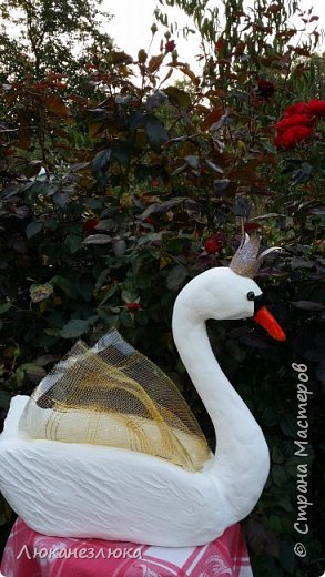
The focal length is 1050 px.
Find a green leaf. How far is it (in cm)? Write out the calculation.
Pixel: (101, 165)
Edge pixels: (99, 184), (104, 149)
Size in pixels = sqrt((104 - 99)^2 + (184 - 149)^2) = 35 px
Real size: about 6.5 cm
Depth = focal length * real size / size in pixels = 1050 * 6.5 / 35 = 195.0 cm
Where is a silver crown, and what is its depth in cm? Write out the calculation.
Pixel: (250, 256)
Edge pixels: (236, 273), (260, 238)
Size in pixels = sqrt((260 - 236)^2 + (273 - 238)^2) = 42 px
Real size: about 6.3 cm
Depth = focal length * real size / size in pixels = 1050 * 6.3 / 42 = 157.5 cm
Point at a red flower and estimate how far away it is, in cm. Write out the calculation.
Pixel: (295, 121)
Edge pixels: (275, 125), (314, 118)
Size in pixels = sqrt((314 - 275)^2 + (125 - 118)^2) = 40 px
Real size: about 6.8 cm
Depth = focal length * real size / size in pixels = 1050 * 6.8 / 40 = 178.5 cm
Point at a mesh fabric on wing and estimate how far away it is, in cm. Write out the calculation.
Pixel: (115, 405)
Edge pixels: (40, 383), (202, 434)
Size in pixels = sqrt((202 - 40)^2 + (434 - 383)^2) = 170 px
Real size: about 26.7 cm
Depth = focal length * real size / size in pixels = 1050 * 26.7 / 170 = 164.9 cm
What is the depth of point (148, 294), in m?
1.868
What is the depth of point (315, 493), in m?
2.011
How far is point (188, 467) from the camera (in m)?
1.575
